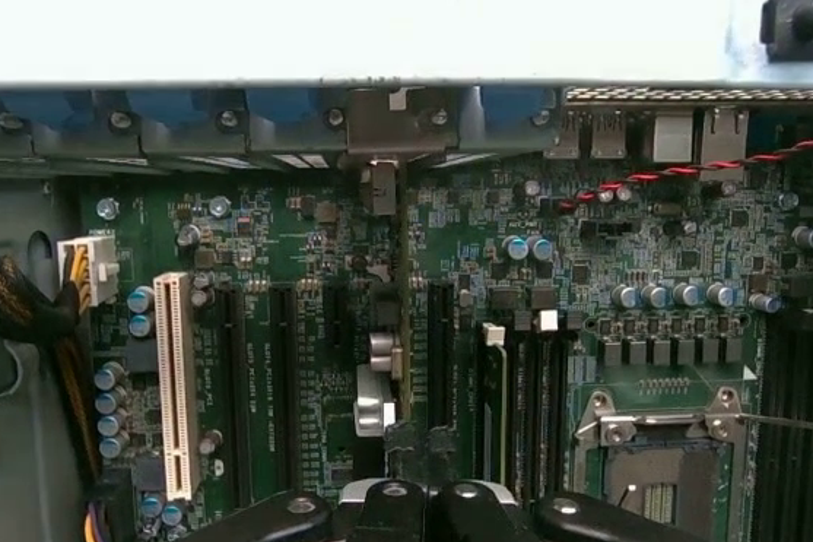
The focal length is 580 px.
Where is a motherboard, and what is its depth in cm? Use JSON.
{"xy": [434, 323], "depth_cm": 22.4}
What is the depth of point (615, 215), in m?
0.227
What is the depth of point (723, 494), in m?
0.246
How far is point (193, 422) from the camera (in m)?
0.221
